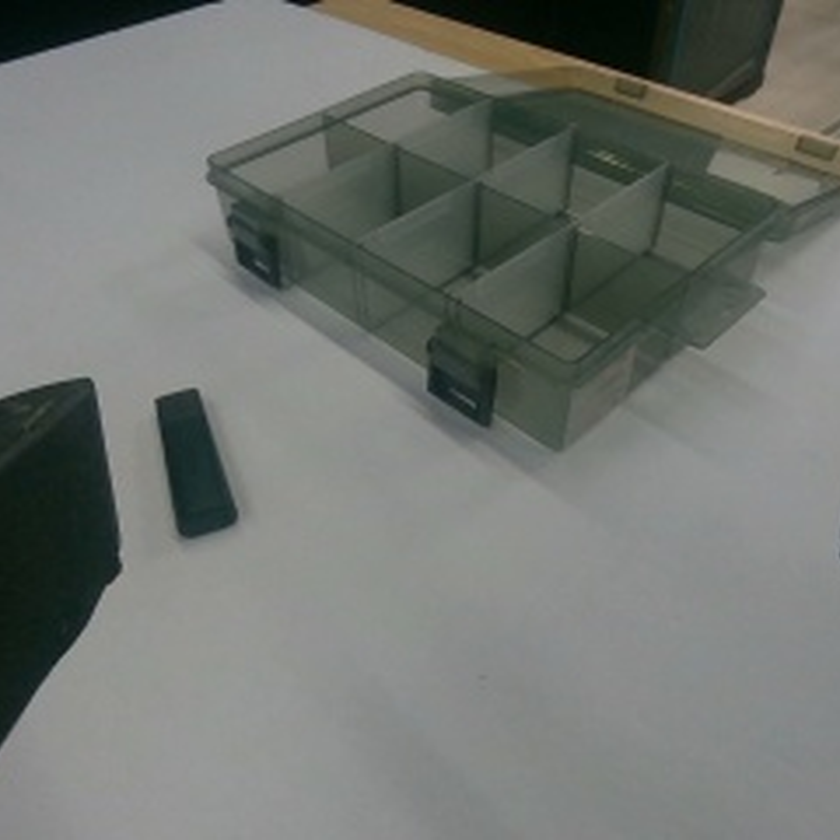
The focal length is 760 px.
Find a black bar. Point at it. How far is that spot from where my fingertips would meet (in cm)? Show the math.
Where the fingertips would meet: pixel (485, 464), depth ≈ 11.2 cm
Black bar: pixel (194, 460), depth ≈ 24.4 cm
Ahead = object depth − fingertip depth = 24.4 − 11.2 = 13.2 cm
Right of the fingertips ≈ -8.3 cm
Down from the fingertips ≈ 0.7 cm
Total distance = √(ahead² + right² + down²) = √(13.2² + (-8.3)² + 0.7²) = 15.6 cm
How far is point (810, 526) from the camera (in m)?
0.228
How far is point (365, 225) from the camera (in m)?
0.338
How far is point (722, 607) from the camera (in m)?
0.210
